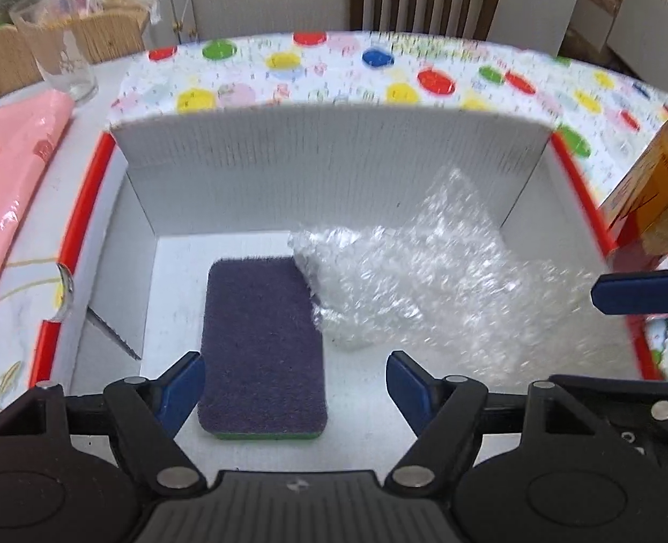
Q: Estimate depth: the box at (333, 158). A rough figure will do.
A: About 9 inches.
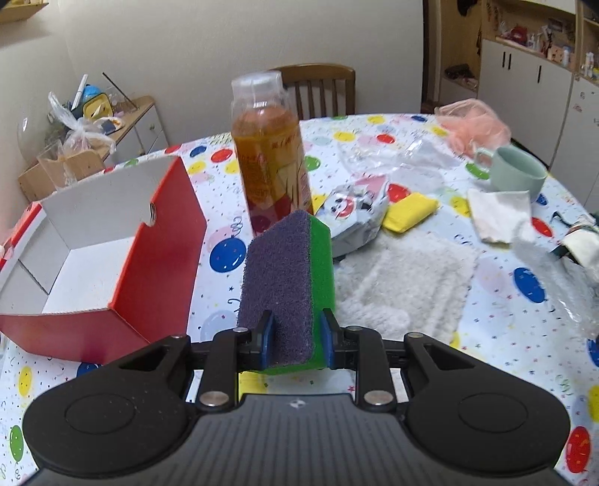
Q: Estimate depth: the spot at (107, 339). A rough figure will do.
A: About 7 inches.
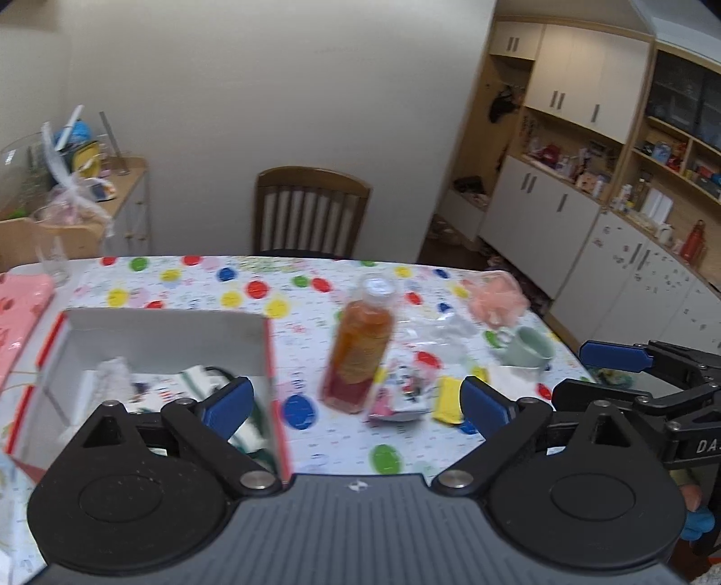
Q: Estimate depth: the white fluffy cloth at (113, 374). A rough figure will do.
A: About 12 inches.
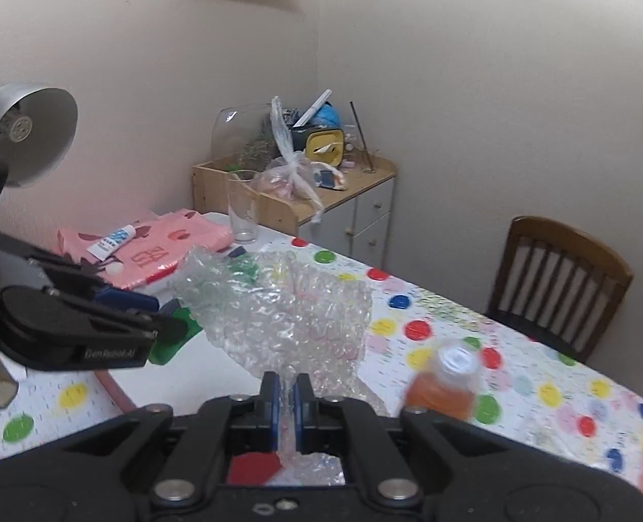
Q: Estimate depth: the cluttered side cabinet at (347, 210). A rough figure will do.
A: About 40 inches.
